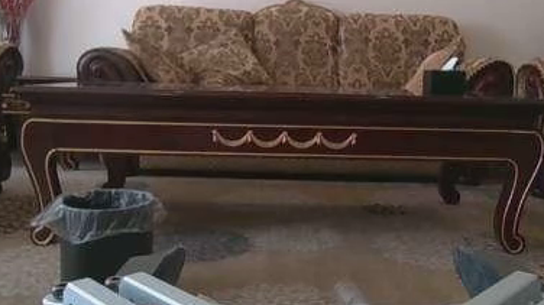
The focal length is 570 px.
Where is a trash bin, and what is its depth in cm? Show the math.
Pixel: (104, 226)
Edges: (60, 249), (156, 199)
Size in pixels = √((156 − 60)² + (249 − 199)²) = 108 px
True size ≈ 24.0 cm
Depth = focal length × true size ÷ size in pixels = 570 × 24.0 ÷ 108 = 126.7 cm
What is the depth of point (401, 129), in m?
1.791
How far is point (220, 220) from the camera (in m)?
2.167
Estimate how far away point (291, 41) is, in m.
3.506
